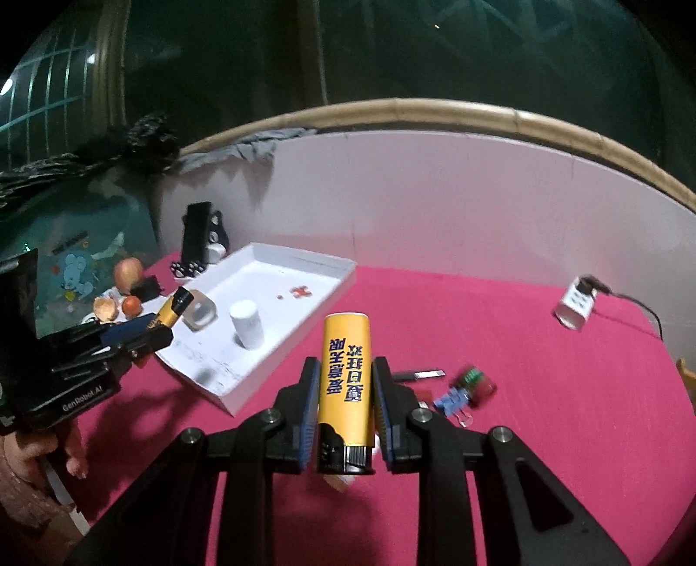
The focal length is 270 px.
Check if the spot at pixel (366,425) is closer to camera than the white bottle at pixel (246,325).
Yes
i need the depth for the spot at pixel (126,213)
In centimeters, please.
49 cm
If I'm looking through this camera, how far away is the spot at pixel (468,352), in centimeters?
30 cm
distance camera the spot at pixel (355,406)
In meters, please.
0.10 m
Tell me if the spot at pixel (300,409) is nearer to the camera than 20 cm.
Yes
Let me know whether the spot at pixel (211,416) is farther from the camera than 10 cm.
Yes
